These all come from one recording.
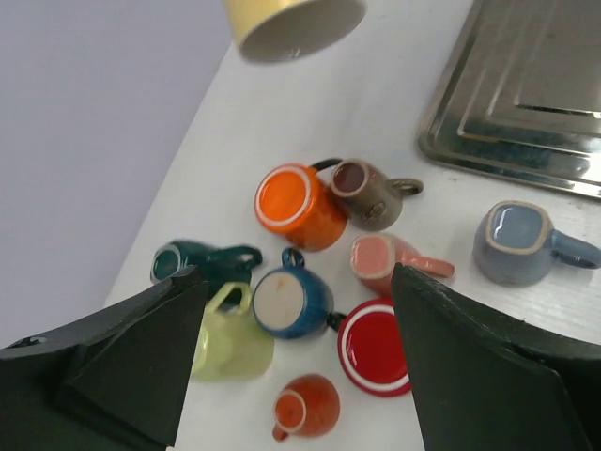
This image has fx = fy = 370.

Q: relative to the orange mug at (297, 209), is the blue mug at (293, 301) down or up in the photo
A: down
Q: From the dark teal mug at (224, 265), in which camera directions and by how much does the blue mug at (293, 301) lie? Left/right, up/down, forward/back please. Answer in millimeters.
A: right by 87 mm, then down by 31 mm, then back by 64 mm
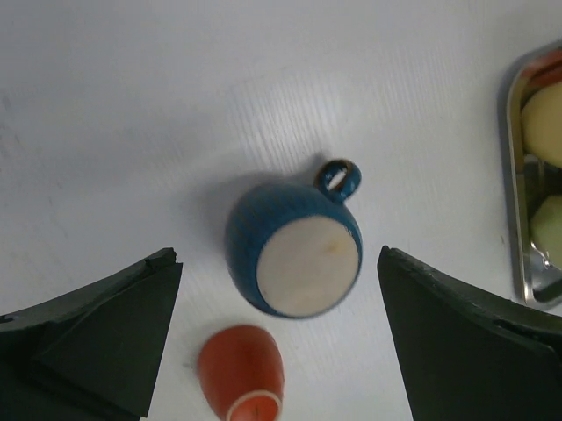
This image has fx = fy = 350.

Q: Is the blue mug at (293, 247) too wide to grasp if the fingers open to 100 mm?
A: no
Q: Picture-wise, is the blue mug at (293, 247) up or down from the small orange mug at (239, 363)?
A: up
